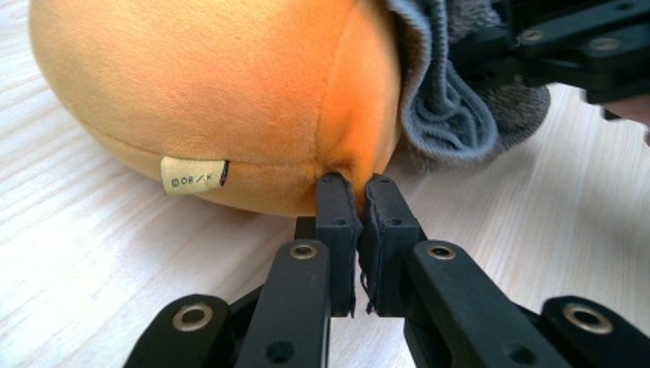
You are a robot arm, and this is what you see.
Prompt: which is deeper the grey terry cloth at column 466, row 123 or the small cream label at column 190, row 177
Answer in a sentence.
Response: Comparing how far the grey terry cloth at column 466, row 123 and the small cream label at column 190, row 177 are from the camera, the farther is the grey terry cloth.

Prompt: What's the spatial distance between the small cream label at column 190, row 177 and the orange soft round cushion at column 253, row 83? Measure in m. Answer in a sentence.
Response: Measured point to point, the small cream label at column 190, row 177 and the orange soft round cushion at column 253, row 83 are 0.031 m apart.

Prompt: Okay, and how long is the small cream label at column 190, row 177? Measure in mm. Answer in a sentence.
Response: Taking its longest dimension, the small cream label at column 190, row 177 measures about 18 mm.

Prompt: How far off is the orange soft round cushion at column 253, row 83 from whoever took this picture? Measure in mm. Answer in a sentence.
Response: From the viewpoint of this photo, the orange soft round cushion at column 253, row 83 is 93 mm away.

